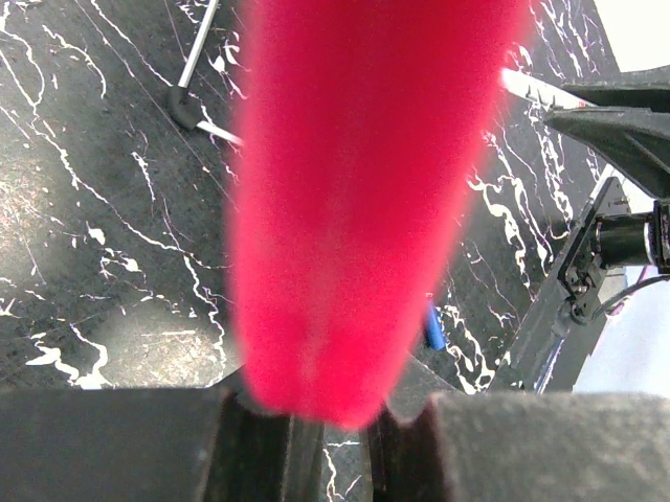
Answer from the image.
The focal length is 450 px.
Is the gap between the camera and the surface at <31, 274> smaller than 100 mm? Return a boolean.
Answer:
False
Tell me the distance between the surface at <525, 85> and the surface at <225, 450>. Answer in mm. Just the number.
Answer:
236
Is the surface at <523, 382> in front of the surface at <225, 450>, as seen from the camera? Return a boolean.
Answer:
False
